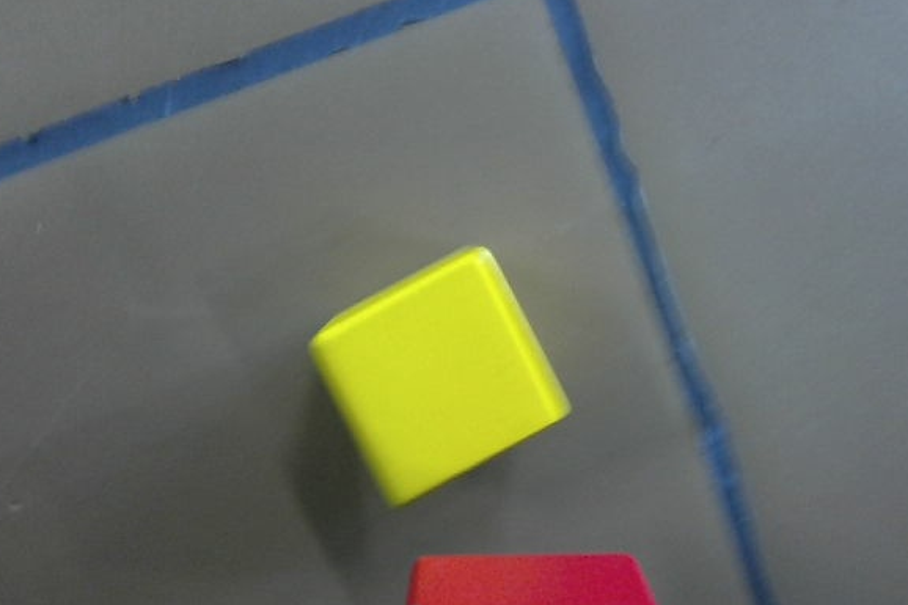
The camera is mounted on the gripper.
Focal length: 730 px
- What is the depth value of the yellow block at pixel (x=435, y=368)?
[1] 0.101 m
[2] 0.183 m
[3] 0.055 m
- 2
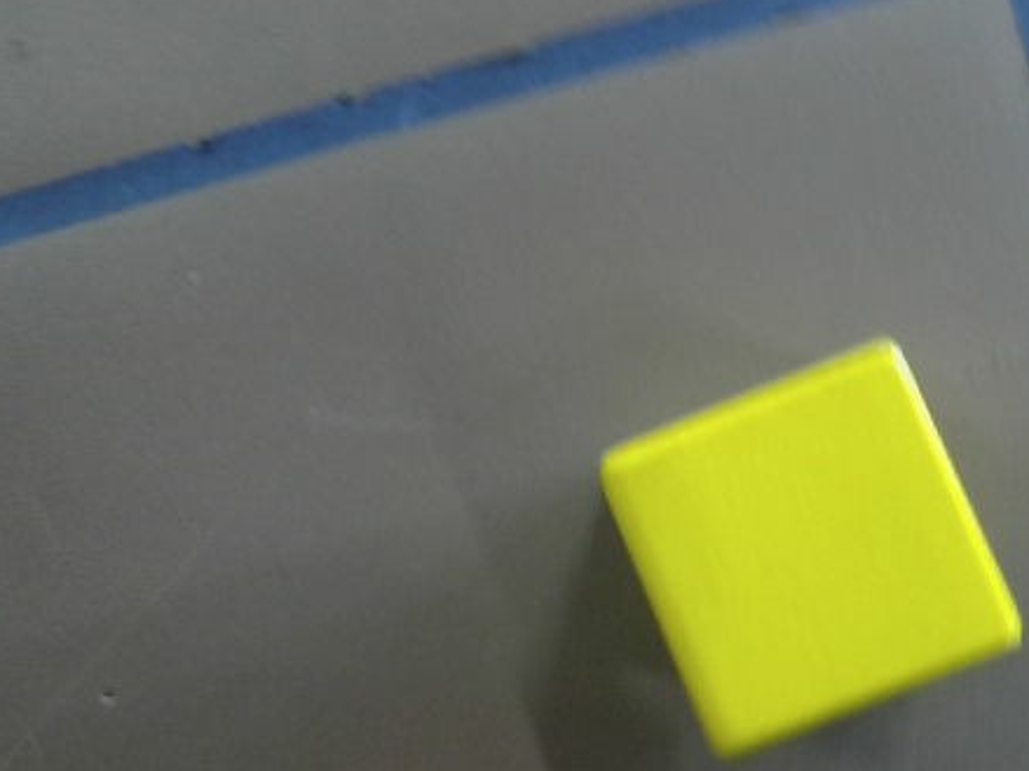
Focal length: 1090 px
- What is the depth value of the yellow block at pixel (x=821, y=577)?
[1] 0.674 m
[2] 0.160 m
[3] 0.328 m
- 2
